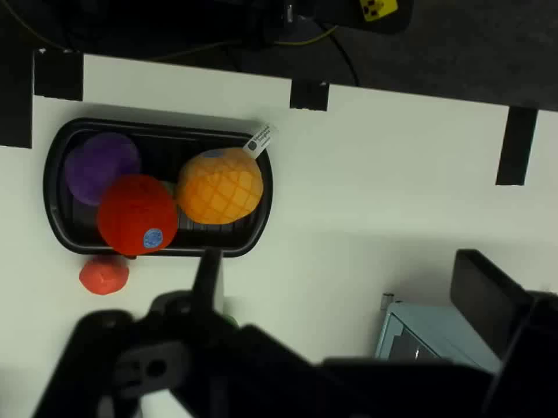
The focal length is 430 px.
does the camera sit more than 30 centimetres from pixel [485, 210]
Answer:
yes
